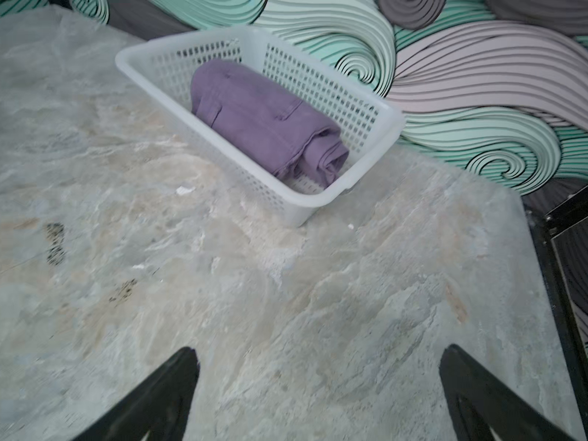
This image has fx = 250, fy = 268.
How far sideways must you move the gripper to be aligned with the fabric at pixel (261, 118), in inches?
left by 2.8
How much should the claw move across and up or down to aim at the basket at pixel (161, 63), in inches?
left by 8.9; up by 4.6
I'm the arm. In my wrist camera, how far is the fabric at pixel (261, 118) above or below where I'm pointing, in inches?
up by 2.0
